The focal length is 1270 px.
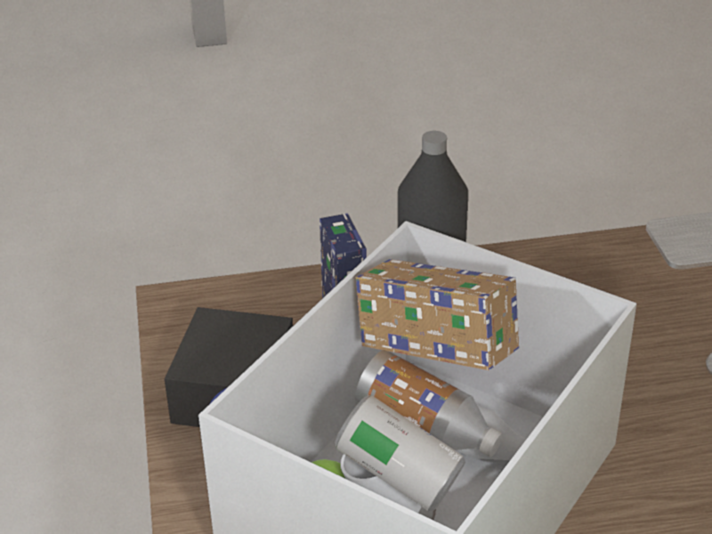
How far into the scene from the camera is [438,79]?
3550 mm

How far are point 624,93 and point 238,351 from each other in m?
2.167

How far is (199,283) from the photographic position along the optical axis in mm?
1813

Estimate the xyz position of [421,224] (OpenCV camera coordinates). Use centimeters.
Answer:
(8.0, -5.2, 155.5)

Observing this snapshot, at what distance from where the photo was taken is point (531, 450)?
125.3cm

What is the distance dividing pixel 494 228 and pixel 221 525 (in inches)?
67.49

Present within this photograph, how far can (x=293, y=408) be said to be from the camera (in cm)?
144.1

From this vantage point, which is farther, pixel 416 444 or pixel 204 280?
pixel 204 280

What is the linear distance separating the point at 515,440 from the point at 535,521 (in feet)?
0.501

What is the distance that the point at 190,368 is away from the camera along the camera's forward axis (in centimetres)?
155.4

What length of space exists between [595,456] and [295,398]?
0.359 meters

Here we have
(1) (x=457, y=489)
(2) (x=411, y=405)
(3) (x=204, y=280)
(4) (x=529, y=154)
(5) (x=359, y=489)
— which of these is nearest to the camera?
(5) (x=359, y=489)

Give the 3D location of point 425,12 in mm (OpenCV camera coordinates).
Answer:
(213, -776, 3885)

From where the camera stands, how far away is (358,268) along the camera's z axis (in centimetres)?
147.2

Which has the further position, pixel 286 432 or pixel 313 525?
pixel 286 432

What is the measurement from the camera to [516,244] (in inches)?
73.89

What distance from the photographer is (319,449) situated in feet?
5.029
